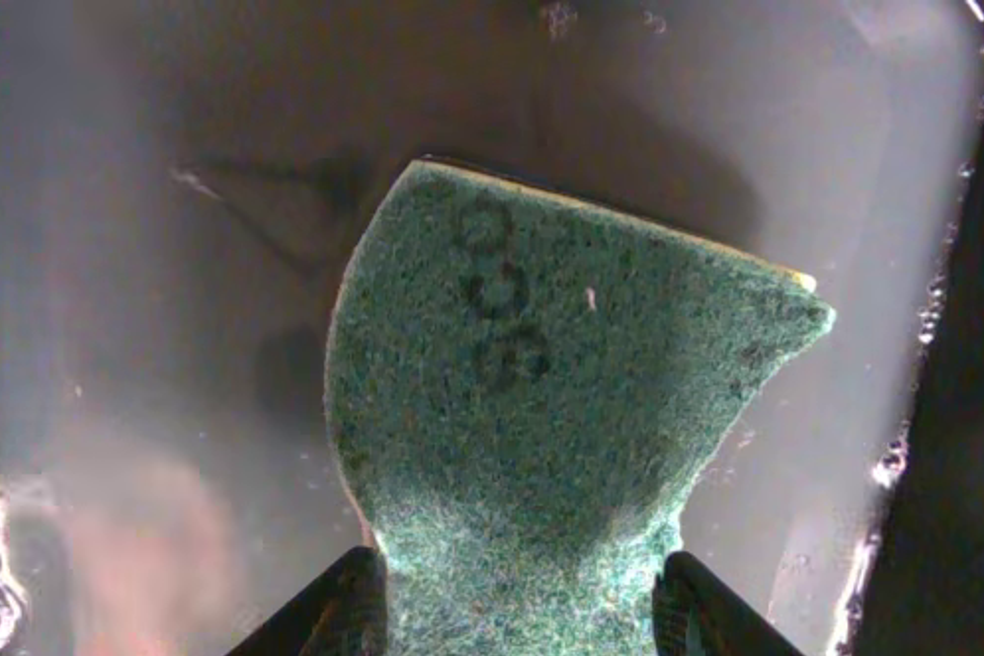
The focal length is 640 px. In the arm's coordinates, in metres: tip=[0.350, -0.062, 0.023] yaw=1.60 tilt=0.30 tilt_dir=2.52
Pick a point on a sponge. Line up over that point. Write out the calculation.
Sponge: at (536, 413)
Where the gripper would land: (506, 557)
Offset right in the image ≈ 0.005 m
Offset up in the image ≈ 0.024 m
Image right, in the arm's axes = (cos(yaw), sin(yaw)) = (cos(1.60), sin(1.60)) = (-0.029, 1.000)
Image up, in the arm's axes = (-sin(yaw), cos(yaw)) = (-1.000, -0.029)
Move = offset right * image right + offset up * image up = 0.005 * (-0.029, 1.000) + 0.024 * (-1.000, -0.029) = (-0.024, 0.004) m
Target = tip + move = (0.350, -0.062) + (-0.024, 0.004) = (0.326, -0.058) m
Length of the move = sqrt((-0.024)^2 + 0.004^2) = 0.024 m
Already lined up (within 0.02 m)? 0.024 >= 0.02, so no
